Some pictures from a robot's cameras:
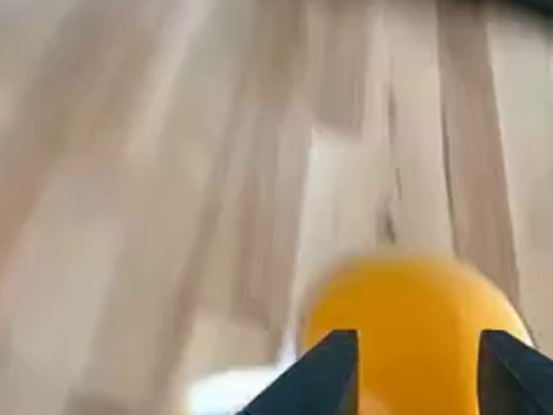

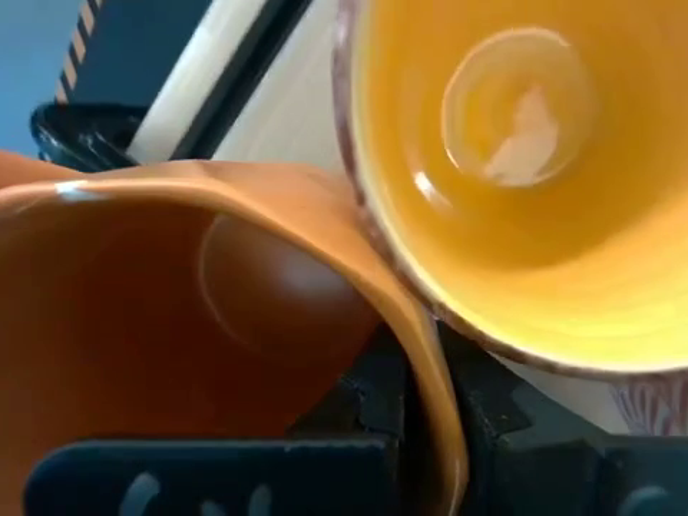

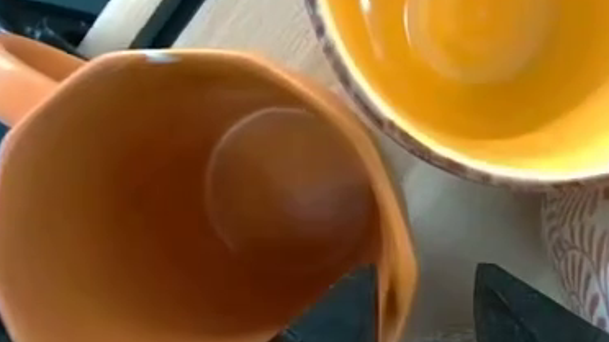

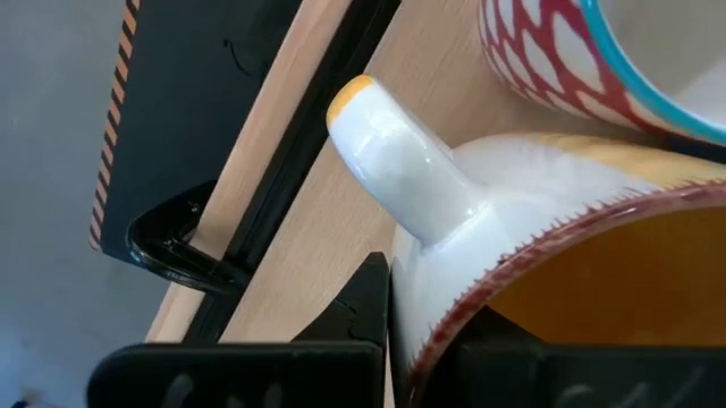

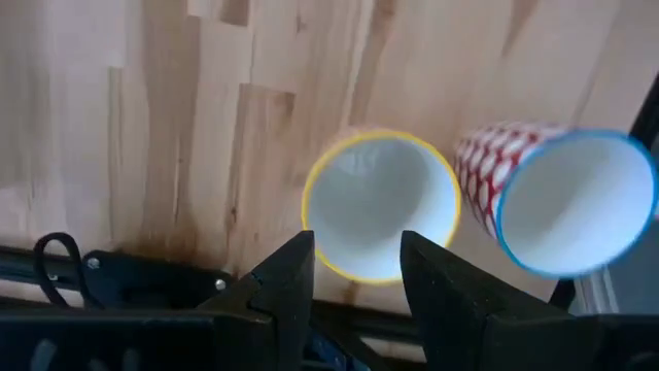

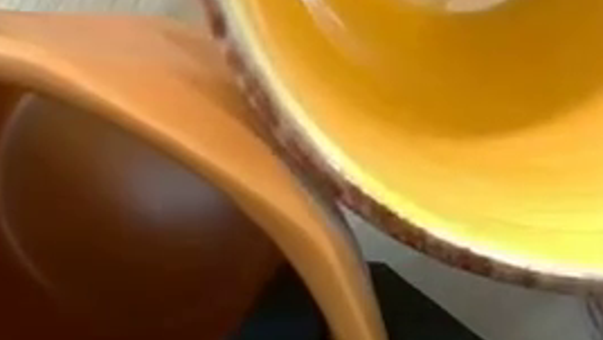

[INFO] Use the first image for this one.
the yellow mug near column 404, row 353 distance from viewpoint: 24.9 centimetres
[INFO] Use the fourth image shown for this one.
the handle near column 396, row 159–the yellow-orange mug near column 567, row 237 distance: 3.1 centimetres
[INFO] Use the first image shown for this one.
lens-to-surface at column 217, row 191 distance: 37.4 centimetres
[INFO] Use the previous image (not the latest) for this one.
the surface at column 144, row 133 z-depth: 26.5 centimetres
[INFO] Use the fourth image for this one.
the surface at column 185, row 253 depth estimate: 21.0 centimetres
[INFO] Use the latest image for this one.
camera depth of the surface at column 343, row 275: 7.1 centimetres
